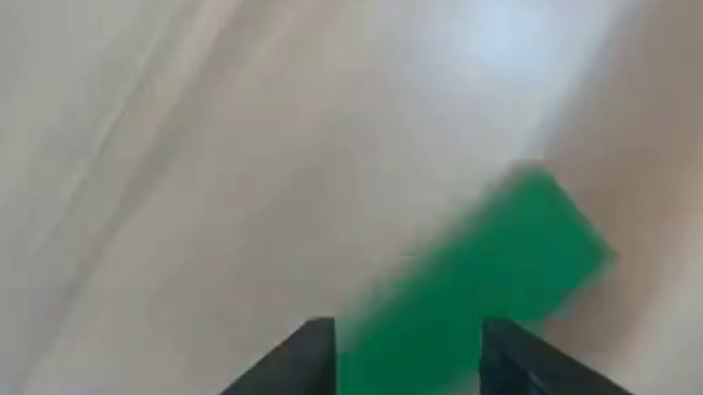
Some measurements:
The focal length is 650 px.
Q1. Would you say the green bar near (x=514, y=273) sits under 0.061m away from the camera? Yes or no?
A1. No

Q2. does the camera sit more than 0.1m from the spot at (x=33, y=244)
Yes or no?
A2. Yes

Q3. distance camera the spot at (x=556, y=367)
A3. 0.085m

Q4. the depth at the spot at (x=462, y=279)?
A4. 0.139m

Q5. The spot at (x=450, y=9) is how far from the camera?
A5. 0.138m

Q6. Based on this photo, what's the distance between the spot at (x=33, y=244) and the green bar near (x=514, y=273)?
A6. 0.101m

